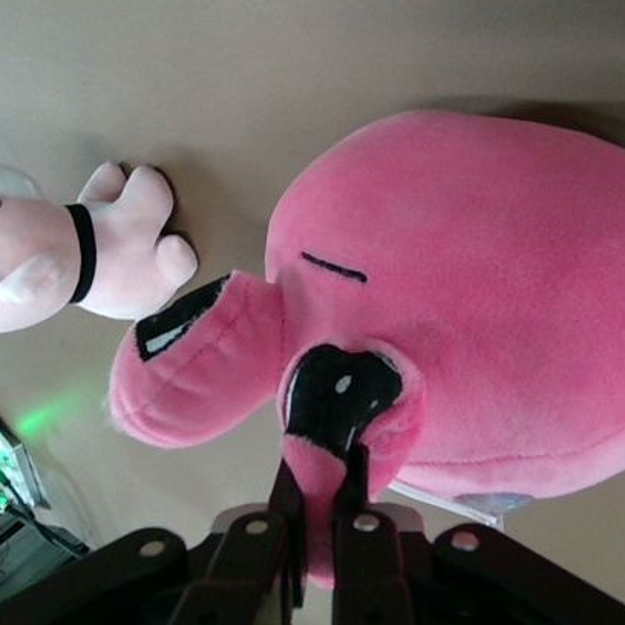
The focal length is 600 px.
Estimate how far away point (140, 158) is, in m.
0.46
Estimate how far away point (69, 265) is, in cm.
38.6
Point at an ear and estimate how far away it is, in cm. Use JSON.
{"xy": [40, 273], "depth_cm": 33.8}
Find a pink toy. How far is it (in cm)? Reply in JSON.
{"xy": [495, 304], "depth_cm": 18.3}
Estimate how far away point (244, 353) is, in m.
0.19
